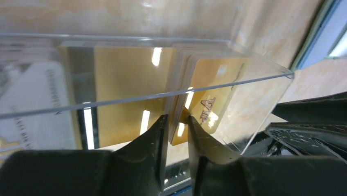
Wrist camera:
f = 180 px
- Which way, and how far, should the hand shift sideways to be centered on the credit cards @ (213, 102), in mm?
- right 30 mm
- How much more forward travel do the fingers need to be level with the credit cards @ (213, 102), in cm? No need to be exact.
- 1 cm
